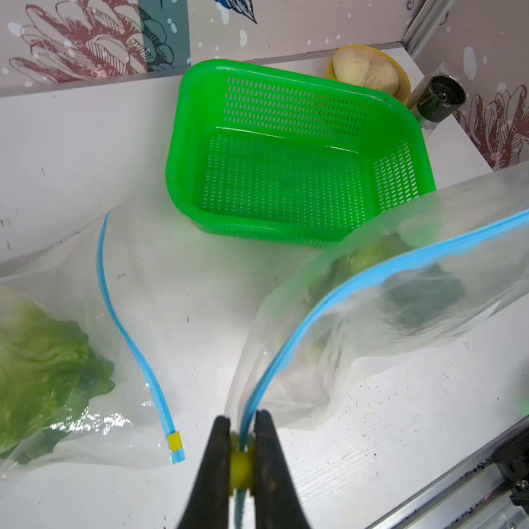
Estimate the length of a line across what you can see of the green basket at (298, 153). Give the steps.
Real size ≈ 37.3 cm
Opposite edges: (172, 138), (433, 183)
Apparent size = √((433 - 172)² + (183 - 138)²) = 265 px
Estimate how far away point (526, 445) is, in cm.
40.1
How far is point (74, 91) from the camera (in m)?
0.51
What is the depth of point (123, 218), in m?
0.43
